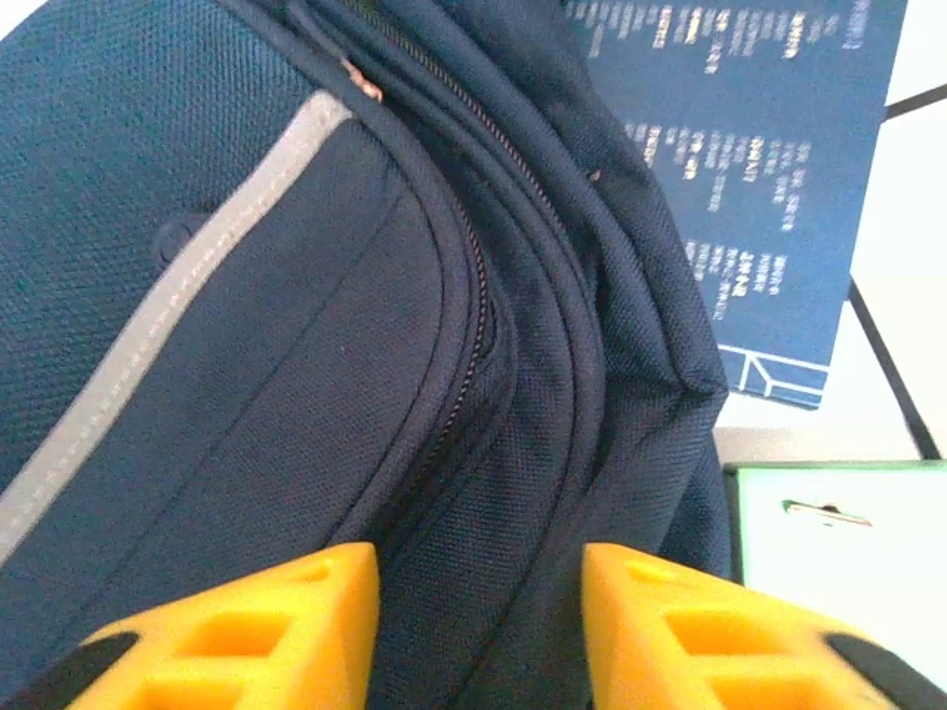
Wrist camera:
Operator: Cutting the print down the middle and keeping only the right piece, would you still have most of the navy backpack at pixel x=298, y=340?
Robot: no
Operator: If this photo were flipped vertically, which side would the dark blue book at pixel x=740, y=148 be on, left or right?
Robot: right
